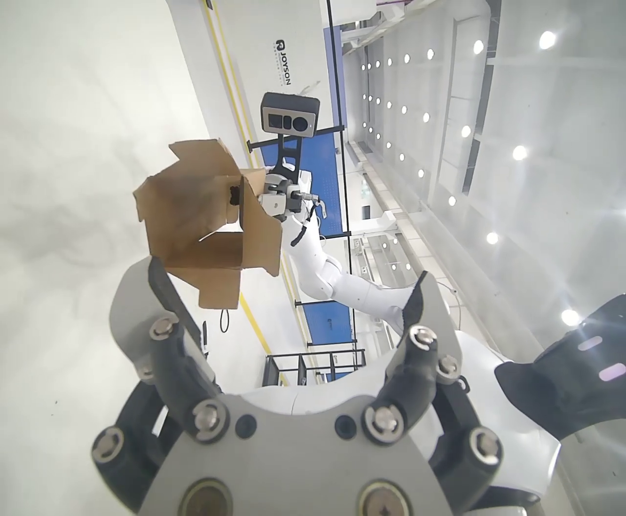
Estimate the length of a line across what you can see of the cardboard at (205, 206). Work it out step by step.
Real size ≈ 13.3 cm
Opposite edges: (186, 140), (234, 308)
Size in the image = √((234 - 186)² + (308 - 140)²) = 175 px
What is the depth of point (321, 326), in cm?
430.7
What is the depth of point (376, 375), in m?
0.47
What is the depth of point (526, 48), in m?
2.76
